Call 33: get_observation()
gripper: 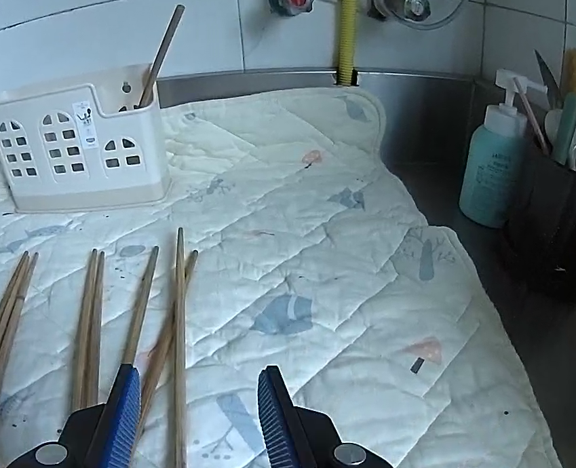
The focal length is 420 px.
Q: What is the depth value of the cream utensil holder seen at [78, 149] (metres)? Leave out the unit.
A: 0.384
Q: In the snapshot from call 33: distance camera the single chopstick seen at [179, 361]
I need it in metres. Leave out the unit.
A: 0.245
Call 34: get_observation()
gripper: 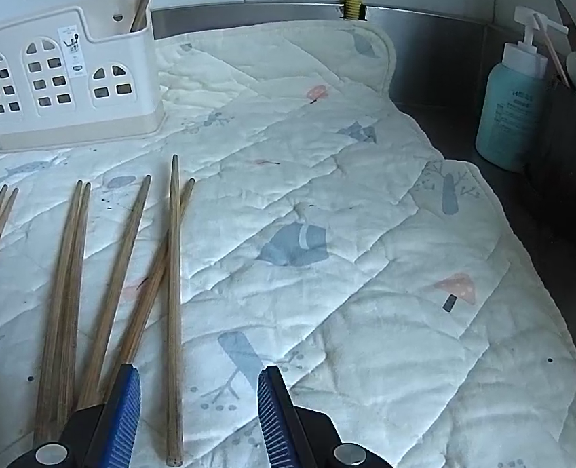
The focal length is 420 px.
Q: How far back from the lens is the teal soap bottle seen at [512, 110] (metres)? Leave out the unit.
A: 0.347
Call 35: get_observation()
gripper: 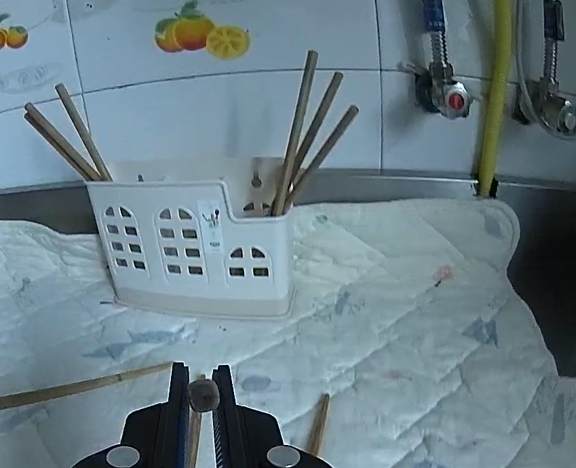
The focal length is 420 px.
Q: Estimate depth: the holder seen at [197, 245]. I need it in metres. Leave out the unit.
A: 0.371
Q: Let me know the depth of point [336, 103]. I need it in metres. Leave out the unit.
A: 0.426
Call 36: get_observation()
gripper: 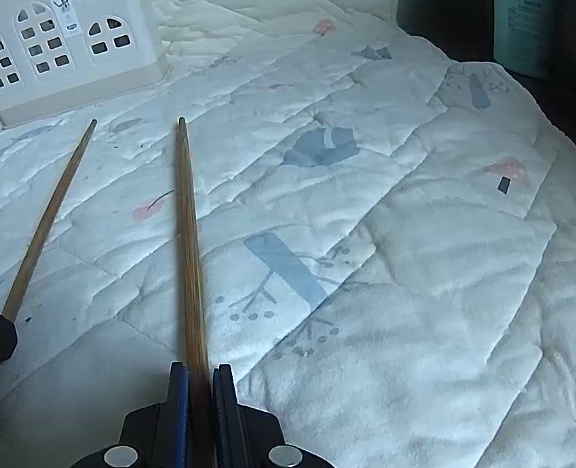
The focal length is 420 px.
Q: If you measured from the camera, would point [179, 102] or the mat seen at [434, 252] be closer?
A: mat seen at [434, 252]
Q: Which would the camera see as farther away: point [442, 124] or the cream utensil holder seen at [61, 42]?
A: cream utensil holder seen at [61, 42]
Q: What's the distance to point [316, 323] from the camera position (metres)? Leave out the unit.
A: 0.138
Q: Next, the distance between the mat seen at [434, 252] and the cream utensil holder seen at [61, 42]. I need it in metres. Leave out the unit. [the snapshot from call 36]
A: 0.354
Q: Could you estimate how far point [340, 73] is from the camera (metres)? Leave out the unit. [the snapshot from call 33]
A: 0.482
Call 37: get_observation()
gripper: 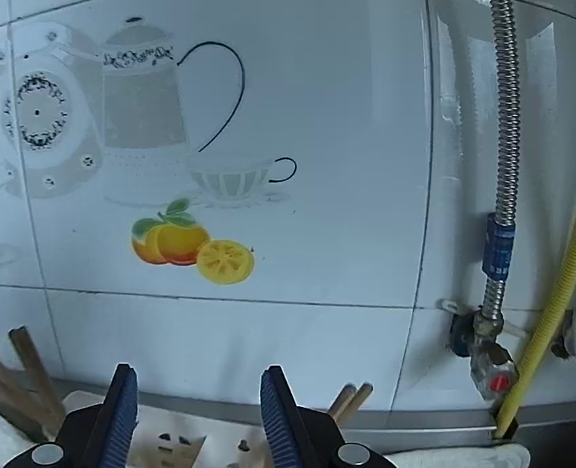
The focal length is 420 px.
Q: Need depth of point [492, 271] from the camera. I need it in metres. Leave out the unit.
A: 0.279
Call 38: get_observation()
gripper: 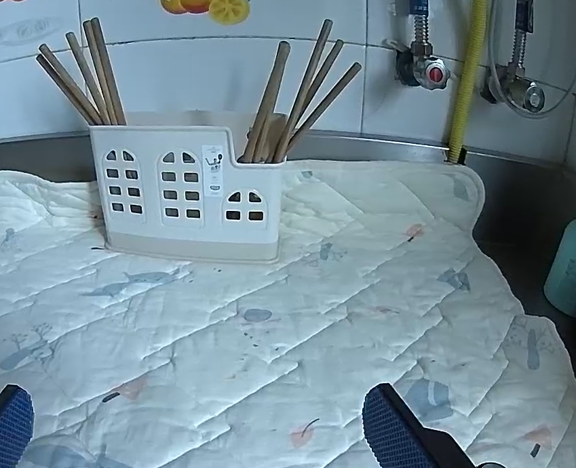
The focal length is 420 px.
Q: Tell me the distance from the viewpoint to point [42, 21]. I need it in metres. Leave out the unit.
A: 0.396
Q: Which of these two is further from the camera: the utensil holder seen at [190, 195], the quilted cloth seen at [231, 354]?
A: utensil holder
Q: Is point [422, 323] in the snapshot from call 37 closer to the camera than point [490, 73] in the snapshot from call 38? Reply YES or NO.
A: YES.
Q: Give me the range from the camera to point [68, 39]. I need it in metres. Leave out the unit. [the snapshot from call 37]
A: 0.272
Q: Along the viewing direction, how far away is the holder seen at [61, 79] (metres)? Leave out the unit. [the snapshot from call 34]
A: 0.335
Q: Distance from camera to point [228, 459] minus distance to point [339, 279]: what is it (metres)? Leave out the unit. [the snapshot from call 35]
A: -0.379
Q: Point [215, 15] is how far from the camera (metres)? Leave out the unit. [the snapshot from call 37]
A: 0.268
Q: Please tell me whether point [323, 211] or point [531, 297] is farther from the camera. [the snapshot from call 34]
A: point [323, 211]
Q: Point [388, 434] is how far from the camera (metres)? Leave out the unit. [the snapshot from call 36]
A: 0.105
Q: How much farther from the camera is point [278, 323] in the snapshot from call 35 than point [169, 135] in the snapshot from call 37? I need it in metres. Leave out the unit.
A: 0.096
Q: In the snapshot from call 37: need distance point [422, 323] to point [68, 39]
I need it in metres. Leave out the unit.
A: 0.367
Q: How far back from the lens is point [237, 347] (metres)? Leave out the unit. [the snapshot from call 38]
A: 0.315
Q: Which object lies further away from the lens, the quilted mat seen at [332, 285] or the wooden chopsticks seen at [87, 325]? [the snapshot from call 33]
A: quilted mat
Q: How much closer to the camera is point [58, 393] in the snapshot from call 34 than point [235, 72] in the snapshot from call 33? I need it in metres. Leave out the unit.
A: 0.316
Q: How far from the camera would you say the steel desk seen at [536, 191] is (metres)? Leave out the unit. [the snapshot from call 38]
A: 0.507
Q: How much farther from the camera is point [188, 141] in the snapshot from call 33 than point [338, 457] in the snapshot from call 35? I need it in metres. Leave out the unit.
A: 0.219
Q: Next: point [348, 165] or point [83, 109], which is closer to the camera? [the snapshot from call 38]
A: point [83, 109]
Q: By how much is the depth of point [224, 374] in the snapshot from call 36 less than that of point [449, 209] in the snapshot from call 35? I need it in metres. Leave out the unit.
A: 0.319
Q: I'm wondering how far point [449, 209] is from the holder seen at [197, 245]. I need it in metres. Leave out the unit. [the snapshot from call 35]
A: 0.266
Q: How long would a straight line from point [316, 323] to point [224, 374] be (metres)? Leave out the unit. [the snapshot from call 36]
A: 0.041
